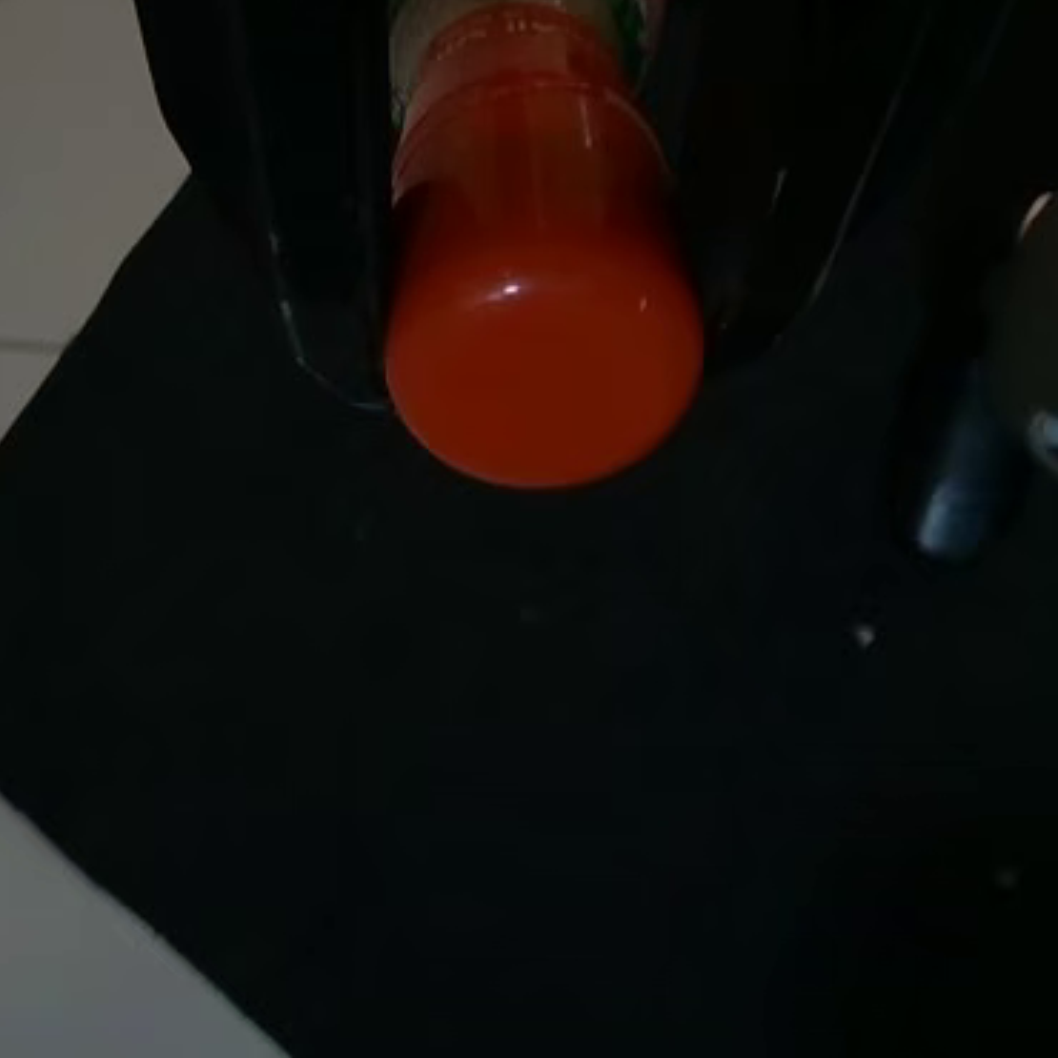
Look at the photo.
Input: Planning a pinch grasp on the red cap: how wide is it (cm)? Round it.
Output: 2 cm
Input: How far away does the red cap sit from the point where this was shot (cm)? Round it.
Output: 8 cm
